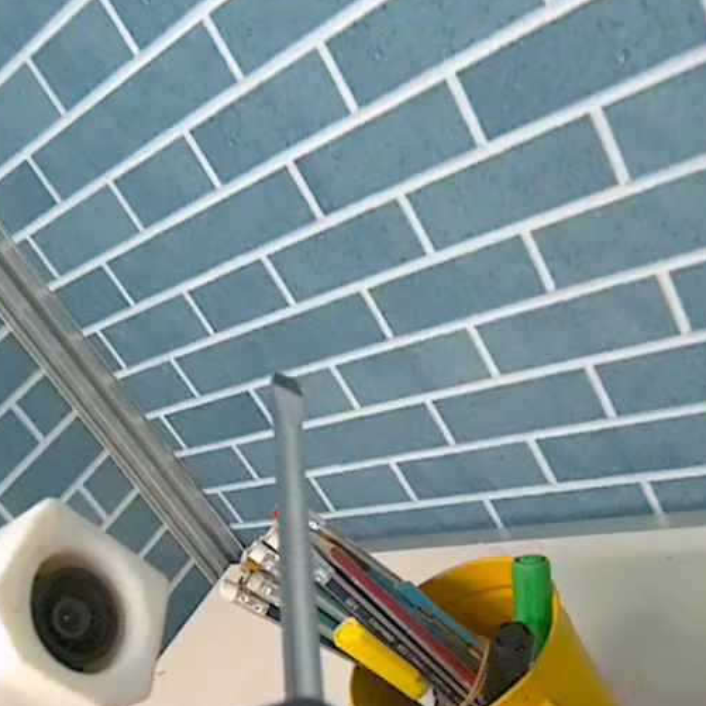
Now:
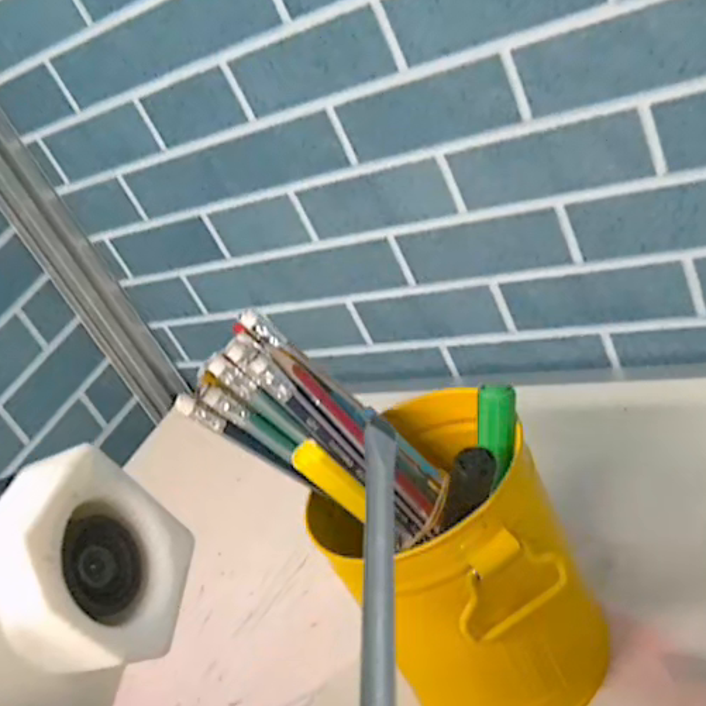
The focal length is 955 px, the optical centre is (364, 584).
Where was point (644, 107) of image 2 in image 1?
[663, 274]
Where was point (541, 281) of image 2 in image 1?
[577, 435]
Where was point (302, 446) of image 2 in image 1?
[343, 624]
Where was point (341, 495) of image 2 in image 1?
[384, 669]
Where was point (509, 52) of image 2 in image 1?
[529, 233]
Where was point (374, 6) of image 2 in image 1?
[400, 201]
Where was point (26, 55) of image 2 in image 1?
[85, 259]
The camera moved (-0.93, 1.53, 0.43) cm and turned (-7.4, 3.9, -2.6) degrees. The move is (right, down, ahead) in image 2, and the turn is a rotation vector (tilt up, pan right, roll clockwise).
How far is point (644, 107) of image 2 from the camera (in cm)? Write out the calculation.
In image 1: (663, 274)
Lens distortion: small, but non-square pixels can throw off triangulation
Depth ≈ 46.5 cm
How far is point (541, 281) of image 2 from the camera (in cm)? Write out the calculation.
In image 1: (577, 435)
Lens distortion: small, but non-square pixels can throw off triangulation
Depth ≈ 57.7 cm
